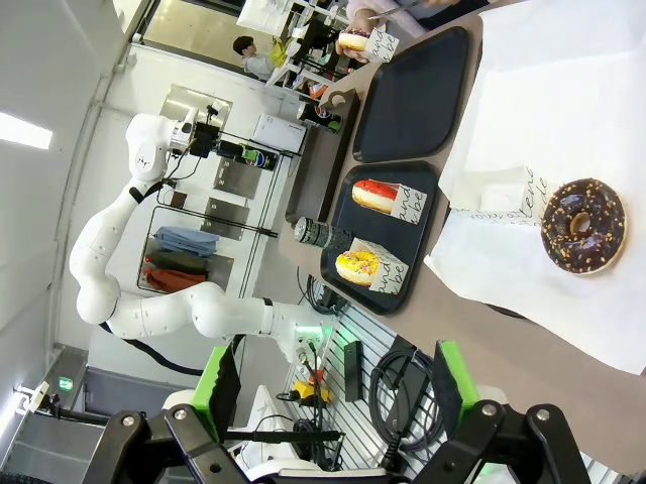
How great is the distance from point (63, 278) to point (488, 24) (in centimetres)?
505.7

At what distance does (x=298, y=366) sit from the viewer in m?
1.099

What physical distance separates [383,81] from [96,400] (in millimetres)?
5108

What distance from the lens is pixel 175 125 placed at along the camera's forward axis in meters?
0.843

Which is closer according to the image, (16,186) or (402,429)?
(402,429)

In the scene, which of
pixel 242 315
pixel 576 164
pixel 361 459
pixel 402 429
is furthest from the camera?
pixel 242 315

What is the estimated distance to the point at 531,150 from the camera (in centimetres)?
37.5

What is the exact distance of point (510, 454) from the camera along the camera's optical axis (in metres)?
0.083

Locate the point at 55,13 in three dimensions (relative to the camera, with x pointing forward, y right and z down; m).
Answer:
(2.092, -2.399, -2.106)

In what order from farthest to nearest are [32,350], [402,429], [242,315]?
1. [32,350]
2. [242,315]
3. [402,429]

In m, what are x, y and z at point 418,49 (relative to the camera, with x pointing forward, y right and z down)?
(0.676, 0.200, -0.422)

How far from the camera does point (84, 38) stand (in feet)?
9.147

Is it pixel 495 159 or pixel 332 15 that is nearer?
pixel 495 159

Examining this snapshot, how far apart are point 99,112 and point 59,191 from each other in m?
1.106

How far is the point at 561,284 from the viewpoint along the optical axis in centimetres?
31.8

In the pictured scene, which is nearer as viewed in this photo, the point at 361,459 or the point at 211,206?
the point at 361,459

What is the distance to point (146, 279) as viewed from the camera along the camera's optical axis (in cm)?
408.1

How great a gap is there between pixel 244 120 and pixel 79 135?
2.100 meters

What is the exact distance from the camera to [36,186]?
290.1 cm

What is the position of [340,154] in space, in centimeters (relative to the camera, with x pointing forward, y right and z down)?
(89.9, 4.3, -23.8)

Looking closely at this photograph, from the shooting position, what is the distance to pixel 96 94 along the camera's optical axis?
358.0cm

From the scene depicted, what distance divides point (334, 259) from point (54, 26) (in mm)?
3477

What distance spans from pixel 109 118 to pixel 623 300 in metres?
4.908
